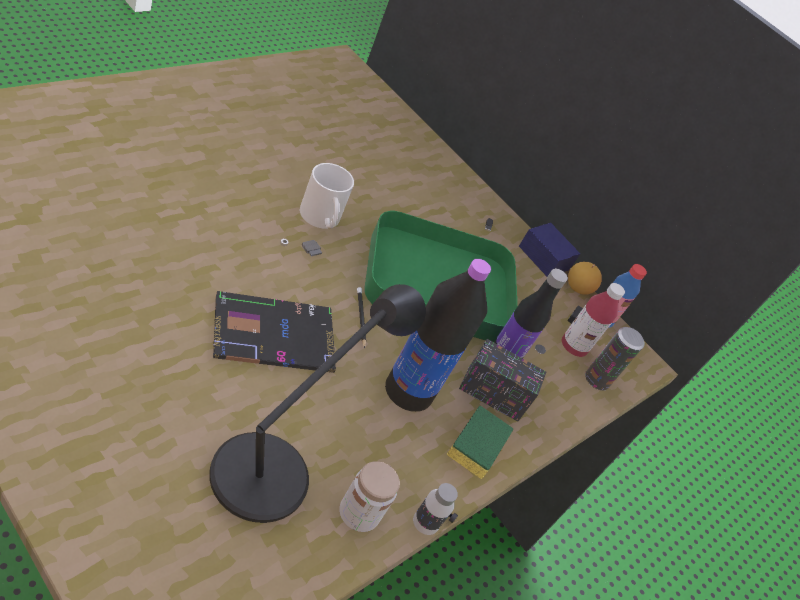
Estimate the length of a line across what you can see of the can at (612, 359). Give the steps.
Physical span ≈ 13.9 cm
Opposite edges: (591, 385), (637, 331)
Apparent span = √((637 − 591)² + (385 − 331)²) = 71 px
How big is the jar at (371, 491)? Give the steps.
Physical span ≈ 10.7 cm
Opposite edges: (350, 526), (388, 466)
Apparent span = √((388 − 350)² + (526 − 466)²) = 71 px
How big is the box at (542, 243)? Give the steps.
Physical span ≈ 12.4 cm
Opposite edges: (529, 229), (568, 270)
Apparent span = √((568 − 529)² + (270 − 229)²) = 57 px
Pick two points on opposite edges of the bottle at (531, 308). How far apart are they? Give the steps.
Physical span ≈ 5.9 cm
Opposite edges: (521, 302), (549, 320)
Apparent span = √((549 − 521)² + (320 − 302)²) = 33 px
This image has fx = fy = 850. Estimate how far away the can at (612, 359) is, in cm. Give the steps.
Distance = focal length × physical span / apparent span = 850 × 13.9 / 71 = 166.4 cm
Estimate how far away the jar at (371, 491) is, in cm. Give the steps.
Distance = focal length × physical span / apparent span = 850 × 10.7 / 71 = 128.1 cm
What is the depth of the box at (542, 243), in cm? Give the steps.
Distance = focal length × physical span / apparent span = 850 × 12.4 / 57 = 184.9 cm
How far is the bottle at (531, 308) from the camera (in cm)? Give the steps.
Distance = focal length × physical span / apparent span = 850 × 5.9 / 33 = 152.0 cm
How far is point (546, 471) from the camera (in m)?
2.23
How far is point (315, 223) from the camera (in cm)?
164.7
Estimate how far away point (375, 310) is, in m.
1.21
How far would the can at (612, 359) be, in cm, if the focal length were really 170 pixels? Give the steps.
Distance = focal length × physical span / apparent span = 170 × 13.9 / 71 = 33.3 cm
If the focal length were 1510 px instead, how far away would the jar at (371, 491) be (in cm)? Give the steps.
Distance = focal length × physical span / apparent span = 1510 × 10.7 / 71 = 227.6 cm
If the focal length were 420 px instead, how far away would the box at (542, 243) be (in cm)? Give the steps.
Distance = focal length × physical span / apparent span = 420 × 12.4 / 57 = 91.4 cm
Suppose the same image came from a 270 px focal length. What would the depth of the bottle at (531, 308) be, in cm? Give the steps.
Distance = focal length × physical span / apparent span = 270 × 5.9 / 33 = 48.3 cm
